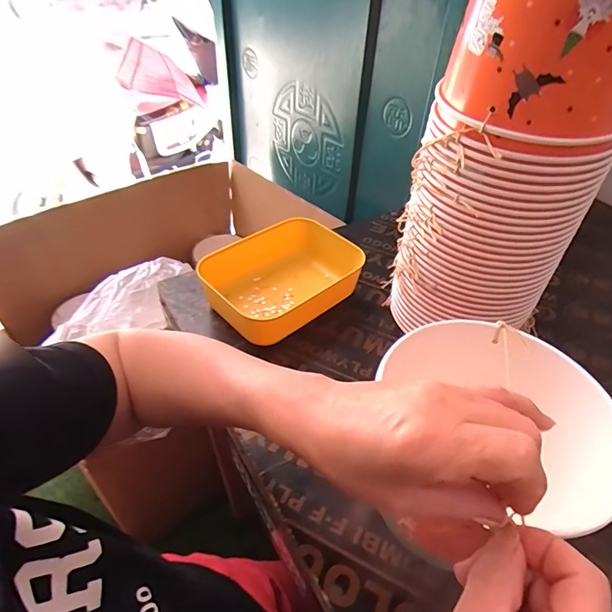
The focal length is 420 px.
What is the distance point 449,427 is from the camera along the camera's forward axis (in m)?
0.19

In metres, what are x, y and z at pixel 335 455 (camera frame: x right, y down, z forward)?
(0.015, 0.076, 0.212)

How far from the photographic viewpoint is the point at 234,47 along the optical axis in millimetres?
1104

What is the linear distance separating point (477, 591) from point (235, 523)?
3.062 ft

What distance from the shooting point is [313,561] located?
0.33 metres

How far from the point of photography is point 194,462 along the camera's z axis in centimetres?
94.4

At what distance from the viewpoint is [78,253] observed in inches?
41.30

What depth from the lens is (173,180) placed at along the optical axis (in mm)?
1113

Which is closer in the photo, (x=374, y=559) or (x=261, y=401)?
(x=261, y=401)

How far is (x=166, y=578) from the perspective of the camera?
271 mm

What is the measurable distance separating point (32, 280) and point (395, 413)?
112.8 centimetres

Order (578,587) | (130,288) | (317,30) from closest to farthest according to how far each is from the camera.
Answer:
(578,587) → (130,288) → (317,30)

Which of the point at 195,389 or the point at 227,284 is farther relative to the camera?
the point at 227,284

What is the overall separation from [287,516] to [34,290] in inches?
39.78

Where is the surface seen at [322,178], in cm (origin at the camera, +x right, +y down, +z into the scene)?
(4.1, -31.0, 102.0)

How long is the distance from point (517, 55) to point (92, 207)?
987 mm

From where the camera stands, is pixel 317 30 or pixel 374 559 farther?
pixel 317 30

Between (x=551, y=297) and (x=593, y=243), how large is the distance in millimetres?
175

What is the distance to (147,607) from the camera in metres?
0.25

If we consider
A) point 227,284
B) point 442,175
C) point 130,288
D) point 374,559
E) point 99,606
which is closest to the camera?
point 99,606

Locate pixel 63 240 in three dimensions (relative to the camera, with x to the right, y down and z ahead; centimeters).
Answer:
(-58.5, -15.9, 101.6)

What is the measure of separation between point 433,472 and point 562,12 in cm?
30.1

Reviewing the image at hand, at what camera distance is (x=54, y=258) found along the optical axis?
1.04 m
